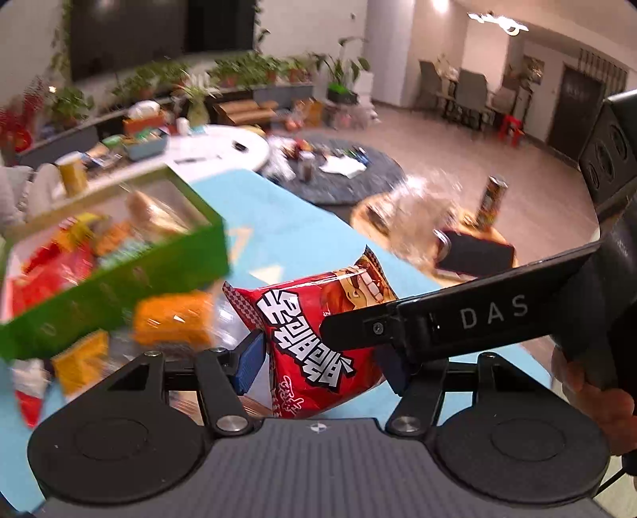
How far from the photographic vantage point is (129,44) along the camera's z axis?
143.2 cm

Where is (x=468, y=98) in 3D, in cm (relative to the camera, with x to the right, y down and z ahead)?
(194.4, -218.0, 302.4)

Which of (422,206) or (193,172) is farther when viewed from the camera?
(193,172)

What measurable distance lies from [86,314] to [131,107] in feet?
7.562

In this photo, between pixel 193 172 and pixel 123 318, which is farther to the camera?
pixel 193 172

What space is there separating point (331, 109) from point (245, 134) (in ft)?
6.059

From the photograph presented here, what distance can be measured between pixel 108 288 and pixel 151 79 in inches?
91.23

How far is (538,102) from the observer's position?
12.638 feet

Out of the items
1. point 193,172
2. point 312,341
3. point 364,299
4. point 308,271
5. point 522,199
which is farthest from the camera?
point 522,199

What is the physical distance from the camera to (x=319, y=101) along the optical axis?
2.515 metres

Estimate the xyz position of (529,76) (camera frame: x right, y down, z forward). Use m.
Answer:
(4.093, -3.689, 3.747)

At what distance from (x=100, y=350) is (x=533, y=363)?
42.5cm

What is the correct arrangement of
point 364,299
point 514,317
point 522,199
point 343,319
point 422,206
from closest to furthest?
point 514,317
point 343,319
point 364,299
point 422,206
point 522,199

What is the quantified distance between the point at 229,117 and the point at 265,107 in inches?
17.42

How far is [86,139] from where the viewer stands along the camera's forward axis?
152.6 centimetres

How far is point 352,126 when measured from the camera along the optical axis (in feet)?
8.807

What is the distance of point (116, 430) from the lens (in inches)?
1.94

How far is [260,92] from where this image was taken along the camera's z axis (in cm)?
229.2

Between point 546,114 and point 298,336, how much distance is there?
640.9 cm

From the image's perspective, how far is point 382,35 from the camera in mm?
3236

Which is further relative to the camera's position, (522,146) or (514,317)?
(522,146)

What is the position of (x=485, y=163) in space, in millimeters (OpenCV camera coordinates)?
(1762, -1093, 2633)

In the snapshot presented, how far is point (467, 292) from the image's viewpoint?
0.073 meters
